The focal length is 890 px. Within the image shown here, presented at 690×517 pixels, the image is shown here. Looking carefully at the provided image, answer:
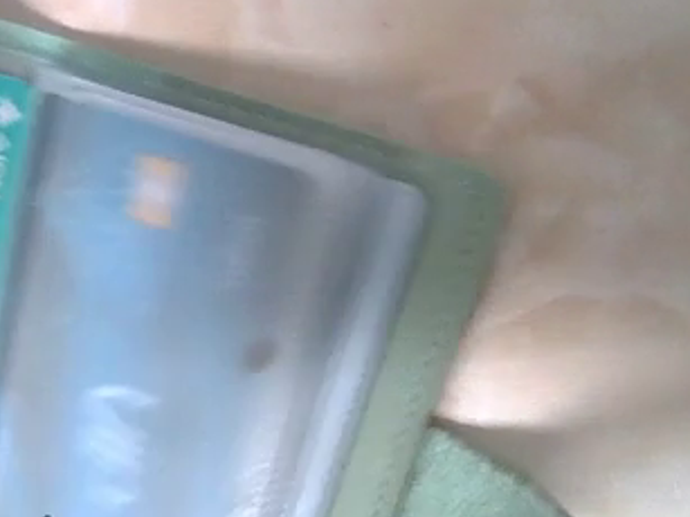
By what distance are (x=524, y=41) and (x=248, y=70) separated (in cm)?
4.4

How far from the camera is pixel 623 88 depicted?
13.2 centimetres

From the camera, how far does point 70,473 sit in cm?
16.0

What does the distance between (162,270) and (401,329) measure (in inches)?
1.62

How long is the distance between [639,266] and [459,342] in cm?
2.8

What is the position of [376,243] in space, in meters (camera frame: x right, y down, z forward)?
(0.005, -0.002, 0.144)

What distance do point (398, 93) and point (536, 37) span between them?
0.02 meters

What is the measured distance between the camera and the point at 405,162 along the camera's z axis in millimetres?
141

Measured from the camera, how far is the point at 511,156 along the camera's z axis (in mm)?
137

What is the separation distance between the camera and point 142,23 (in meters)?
0.15

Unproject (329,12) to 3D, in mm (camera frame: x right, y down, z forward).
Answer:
(-3, -39, 141)

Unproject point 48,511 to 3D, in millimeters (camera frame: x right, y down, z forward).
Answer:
(-56, 48, 162)

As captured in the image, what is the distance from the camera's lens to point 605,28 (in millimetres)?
131

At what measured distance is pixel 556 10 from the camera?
13.2 cm

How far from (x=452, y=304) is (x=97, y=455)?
0.07 m

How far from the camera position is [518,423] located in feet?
0.47

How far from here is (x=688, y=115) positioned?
0.13 metres

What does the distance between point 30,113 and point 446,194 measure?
72mm
